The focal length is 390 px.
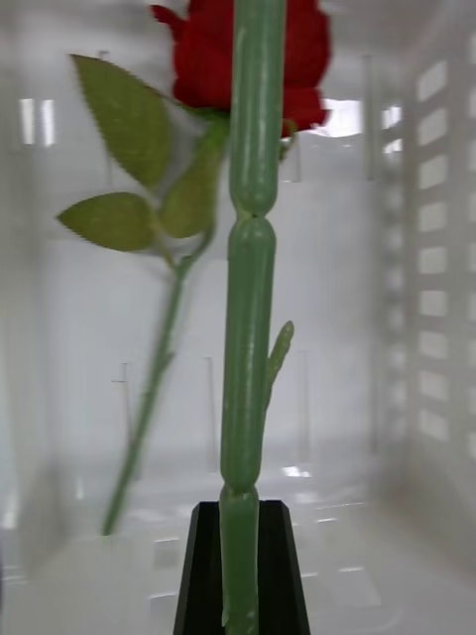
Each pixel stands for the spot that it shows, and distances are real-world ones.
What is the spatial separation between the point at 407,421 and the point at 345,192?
0.150 metres

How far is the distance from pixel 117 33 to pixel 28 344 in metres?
0.179

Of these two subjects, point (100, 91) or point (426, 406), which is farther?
point (426, 406)

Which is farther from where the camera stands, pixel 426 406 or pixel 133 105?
pixel 426 406

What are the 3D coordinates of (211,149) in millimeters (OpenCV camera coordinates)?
(-11, -89, 203)

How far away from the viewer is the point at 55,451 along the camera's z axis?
0.229m

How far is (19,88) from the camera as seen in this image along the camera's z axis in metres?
0.210

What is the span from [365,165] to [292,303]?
9.5 cm

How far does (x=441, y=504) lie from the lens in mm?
233

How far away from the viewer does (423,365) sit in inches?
9.62

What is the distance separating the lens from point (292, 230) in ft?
0.774

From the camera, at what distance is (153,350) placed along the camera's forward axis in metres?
0.234

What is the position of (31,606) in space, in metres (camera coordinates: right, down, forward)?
(-0.101, 0.144, 0.193)

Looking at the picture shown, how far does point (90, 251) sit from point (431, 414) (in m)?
0.229

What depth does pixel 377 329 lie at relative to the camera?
9.69 inches

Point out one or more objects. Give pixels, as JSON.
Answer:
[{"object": "thick green stem", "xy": [248, 327]}]

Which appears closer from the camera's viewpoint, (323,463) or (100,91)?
(100,91)

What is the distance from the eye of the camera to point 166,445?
241mm
